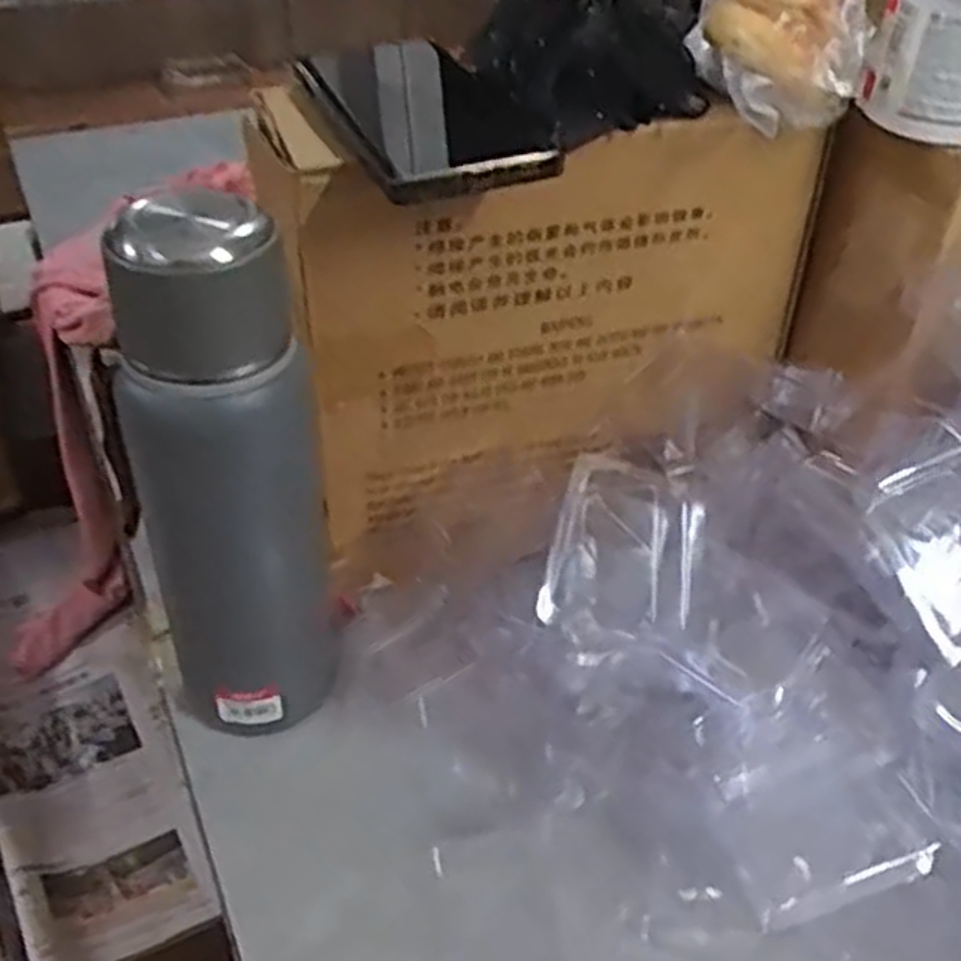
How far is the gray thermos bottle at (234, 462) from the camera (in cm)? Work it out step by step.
Opposite edges: (172, 189), (279, 730)
True size ≈ 25.3 cm
Size in the image = sqrt((279 - 172)^2 + (730 - 189)^2) = 551 px
Focal length ≈ 1010 px
Distance from the camera = focal length * true size / size in the image = 1010 * 25.3 / 551 = 46.4 cm
